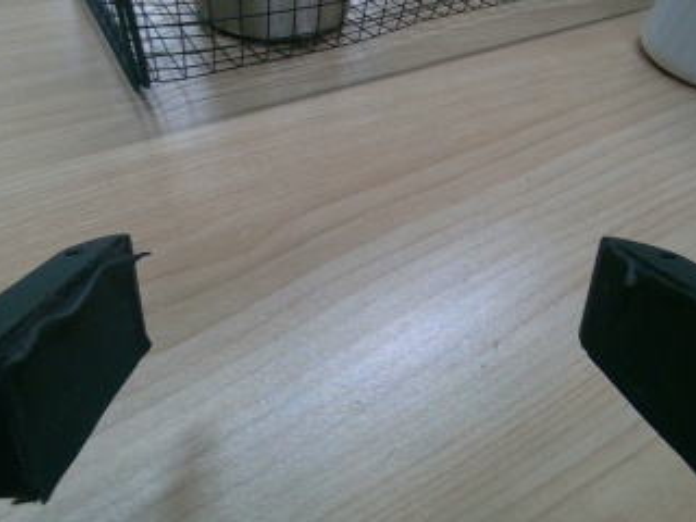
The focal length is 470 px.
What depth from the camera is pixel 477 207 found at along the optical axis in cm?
18.8

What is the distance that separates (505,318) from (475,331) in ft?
0.042

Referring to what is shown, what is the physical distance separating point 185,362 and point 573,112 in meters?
0.213

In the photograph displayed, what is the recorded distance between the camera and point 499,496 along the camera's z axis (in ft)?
0.412

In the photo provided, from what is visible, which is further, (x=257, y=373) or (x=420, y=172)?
(x=420, y=172)

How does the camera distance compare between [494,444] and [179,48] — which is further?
[179,48]

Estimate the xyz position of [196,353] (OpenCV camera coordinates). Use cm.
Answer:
(-4.5, 2.8, 13.9)

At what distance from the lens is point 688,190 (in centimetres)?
21.0

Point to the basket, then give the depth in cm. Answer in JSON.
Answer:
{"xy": [133, 42], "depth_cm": 18.7}

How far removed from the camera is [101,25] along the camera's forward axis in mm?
235

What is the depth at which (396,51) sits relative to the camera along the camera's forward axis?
0.252 metres

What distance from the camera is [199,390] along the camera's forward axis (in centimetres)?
13.3

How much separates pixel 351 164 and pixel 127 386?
118 mm

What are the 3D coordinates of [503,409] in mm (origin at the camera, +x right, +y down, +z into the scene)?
(46, 44, 140)

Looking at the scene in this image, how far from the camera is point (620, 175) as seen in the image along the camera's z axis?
21.1 cm

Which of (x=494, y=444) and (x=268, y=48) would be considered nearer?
(x=494, y=444)

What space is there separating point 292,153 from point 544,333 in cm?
11.8

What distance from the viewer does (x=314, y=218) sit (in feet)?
0.575
